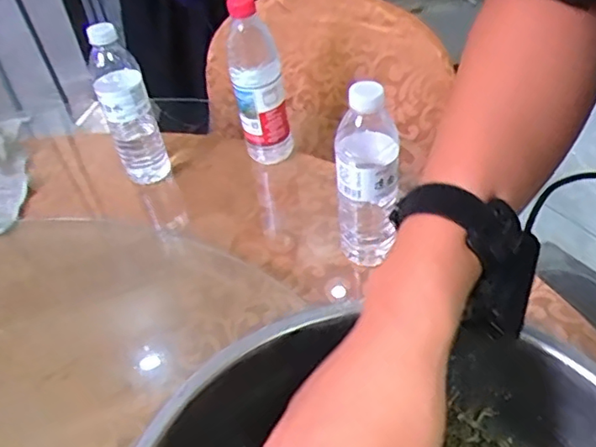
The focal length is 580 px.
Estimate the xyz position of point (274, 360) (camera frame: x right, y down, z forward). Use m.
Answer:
(-0.018, 0.102, 0.435)

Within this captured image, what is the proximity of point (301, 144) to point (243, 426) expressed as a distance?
522 mm

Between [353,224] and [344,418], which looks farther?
[353,224]

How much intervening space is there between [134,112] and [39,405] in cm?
36.2

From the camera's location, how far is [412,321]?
0.992ft

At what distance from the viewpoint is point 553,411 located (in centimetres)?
41.2

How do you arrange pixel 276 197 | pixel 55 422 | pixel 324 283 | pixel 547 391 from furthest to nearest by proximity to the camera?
pixel 276 197 > pixel 324 283 > pixel 55 422 > pixel 547 391

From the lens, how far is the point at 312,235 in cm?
70.9

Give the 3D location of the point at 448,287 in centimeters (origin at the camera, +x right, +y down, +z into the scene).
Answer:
(7.9, 3.4, 30.7)

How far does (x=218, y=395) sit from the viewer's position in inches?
16.42

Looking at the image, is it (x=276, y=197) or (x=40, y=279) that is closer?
(x=40, y=279)

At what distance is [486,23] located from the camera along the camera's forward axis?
35.1 centimetres

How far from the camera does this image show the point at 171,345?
24.14 inches

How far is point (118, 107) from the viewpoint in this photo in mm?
721

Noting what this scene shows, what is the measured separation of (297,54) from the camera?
84.6 centimetres

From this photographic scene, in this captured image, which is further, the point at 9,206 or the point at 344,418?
the point at 9,206

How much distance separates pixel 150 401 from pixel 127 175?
36.1cm

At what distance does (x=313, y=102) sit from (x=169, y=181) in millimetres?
234

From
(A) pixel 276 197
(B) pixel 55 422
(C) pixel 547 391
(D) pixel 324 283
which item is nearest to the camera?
(C) pixel 547 391

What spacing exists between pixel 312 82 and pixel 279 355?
1.661 ft

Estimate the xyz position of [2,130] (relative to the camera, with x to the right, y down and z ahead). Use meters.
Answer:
(-0.484, -0.152, 0.955)

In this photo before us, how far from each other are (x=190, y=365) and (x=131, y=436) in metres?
0.088

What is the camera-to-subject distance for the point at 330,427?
294 millimetres
